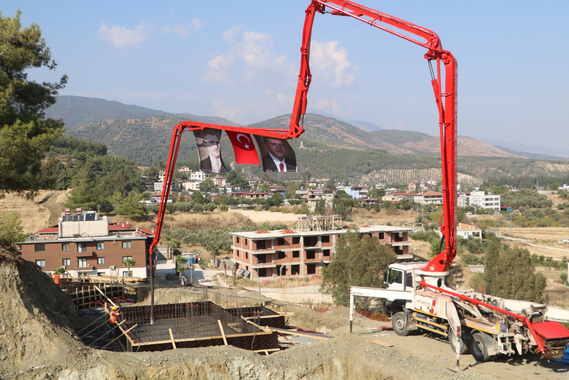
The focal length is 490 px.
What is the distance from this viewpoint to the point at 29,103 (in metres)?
25.1

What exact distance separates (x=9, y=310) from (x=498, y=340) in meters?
16.1

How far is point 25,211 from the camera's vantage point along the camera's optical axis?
257 ft

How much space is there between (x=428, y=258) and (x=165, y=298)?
41870mm

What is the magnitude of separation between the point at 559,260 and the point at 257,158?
5917cm

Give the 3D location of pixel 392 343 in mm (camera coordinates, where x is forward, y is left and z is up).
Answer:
(17453, -3868, -5507)

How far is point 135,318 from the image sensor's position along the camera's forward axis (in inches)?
941

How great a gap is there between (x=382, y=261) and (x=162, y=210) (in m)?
17.7

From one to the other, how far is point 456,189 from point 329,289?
20209 mm

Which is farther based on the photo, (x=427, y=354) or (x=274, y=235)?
(x=274, y=235)

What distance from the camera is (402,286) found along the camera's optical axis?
1911 cm

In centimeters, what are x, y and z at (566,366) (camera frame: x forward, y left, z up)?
(1505, -873, -546)

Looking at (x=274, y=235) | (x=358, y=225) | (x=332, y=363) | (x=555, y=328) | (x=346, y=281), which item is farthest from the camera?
(x=358, y=225)

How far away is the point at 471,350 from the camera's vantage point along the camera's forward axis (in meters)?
15.7

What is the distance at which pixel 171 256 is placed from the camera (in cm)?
6372

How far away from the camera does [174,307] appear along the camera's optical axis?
25141 mm

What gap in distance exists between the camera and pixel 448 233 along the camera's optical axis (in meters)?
17.6

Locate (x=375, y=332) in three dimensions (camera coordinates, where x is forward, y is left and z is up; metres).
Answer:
(19.33, -3.60, -5.64)

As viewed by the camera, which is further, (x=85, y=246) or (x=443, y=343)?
(x=85, y=246)

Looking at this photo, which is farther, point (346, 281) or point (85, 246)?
point (85, 246)

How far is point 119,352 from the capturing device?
17.6 meters

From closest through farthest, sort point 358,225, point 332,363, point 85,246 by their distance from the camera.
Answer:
point 332,363 → point 85,246 → point 358,225

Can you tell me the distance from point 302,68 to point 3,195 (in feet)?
56.3
